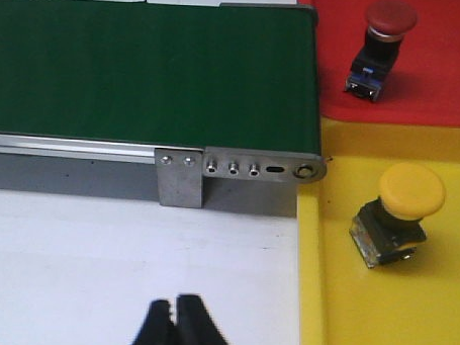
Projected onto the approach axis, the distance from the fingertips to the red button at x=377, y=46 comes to 317 mm.
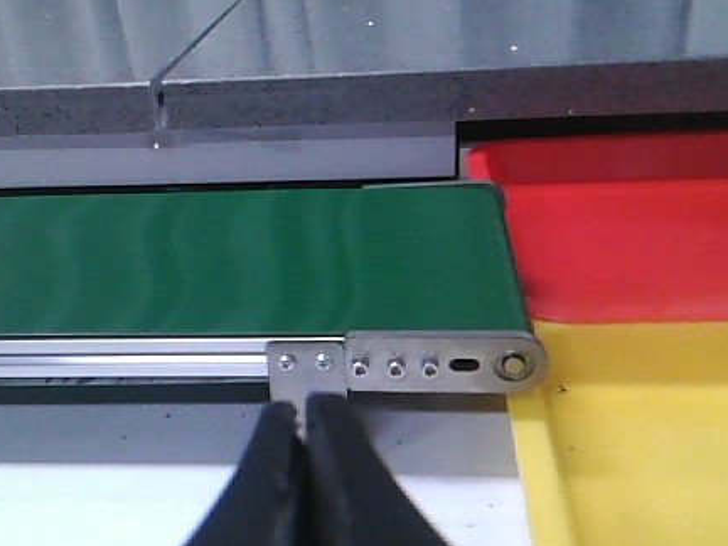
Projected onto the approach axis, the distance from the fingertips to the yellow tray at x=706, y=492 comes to 183 mm.
